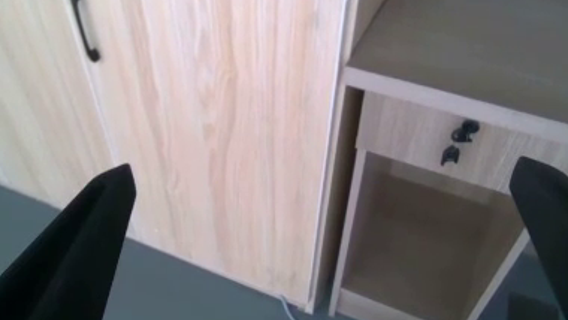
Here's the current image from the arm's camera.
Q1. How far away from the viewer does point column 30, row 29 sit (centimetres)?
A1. about 81.8 cm

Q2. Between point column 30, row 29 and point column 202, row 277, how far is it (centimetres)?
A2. about 65.8 cm

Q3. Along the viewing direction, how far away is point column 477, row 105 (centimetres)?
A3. about 61.4 cm

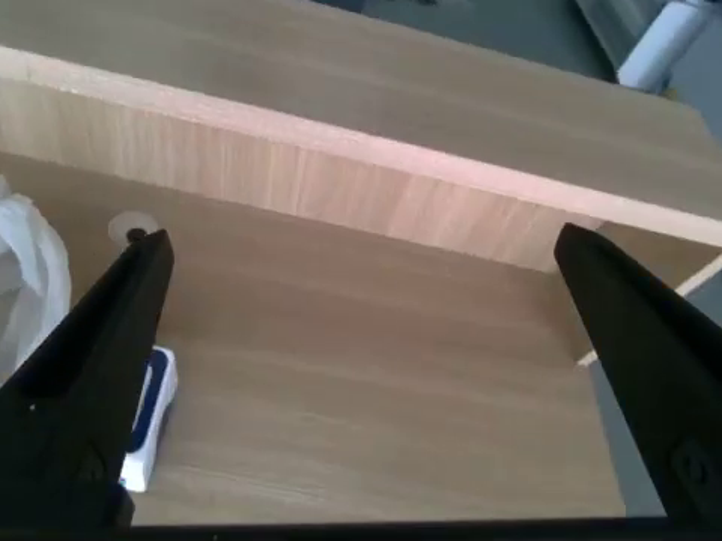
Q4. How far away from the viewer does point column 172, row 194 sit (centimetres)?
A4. about 61.0 cm

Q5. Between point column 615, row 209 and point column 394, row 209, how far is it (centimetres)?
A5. about 27.0 cm

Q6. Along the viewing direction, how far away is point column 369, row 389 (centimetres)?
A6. about 54.0 cm

